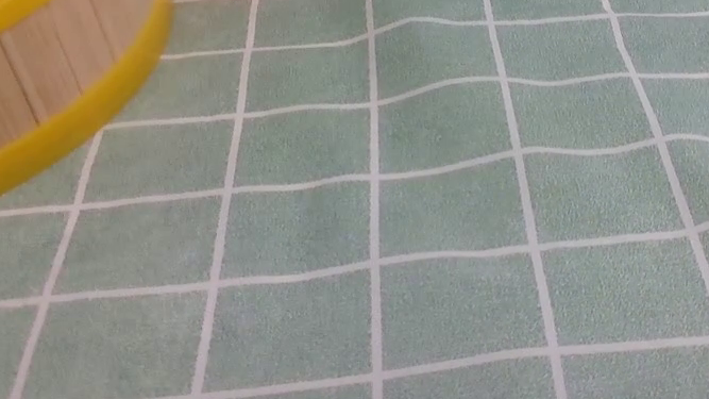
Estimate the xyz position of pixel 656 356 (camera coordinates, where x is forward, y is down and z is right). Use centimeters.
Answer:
(25.3, 4.3, 8.1)

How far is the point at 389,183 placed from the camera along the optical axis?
317mm

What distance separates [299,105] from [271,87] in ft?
0.052

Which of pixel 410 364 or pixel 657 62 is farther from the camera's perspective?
pixel 657 62

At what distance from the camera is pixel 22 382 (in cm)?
28.1

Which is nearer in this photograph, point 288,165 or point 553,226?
point 553,226

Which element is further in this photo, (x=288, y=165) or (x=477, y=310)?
(x=288, y=165)

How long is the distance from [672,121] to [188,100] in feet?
0.571

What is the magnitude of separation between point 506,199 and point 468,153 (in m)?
0.026

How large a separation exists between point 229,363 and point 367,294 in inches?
1.69

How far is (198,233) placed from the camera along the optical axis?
0.313 metres

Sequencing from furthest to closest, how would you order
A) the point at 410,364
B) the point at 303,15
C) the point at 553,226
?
the point at 303,15 > the point at 553,226 > the point at 410,364

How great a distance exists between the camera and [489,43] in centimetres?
36.3

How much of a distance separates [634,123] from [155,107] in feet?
0.564

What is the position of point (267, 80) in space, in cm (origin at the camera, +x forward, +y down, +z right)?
(36.5, -4.4, -3.2)

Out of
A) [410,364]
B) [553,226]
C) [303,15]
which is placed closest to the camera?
[410,364]

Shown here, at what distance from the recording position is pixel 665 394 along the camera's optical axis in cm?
24.5

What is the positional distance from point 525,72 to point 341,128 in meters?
0.070

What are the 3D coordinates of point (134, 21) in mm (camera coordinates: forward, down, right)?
(363, -65, -79)

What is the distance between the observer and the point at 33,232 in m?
0.323

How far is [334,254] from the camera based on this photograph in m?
0.298

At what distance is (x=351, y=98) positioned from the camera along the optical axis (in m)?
0.351

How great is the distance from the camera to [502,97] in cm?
33.9
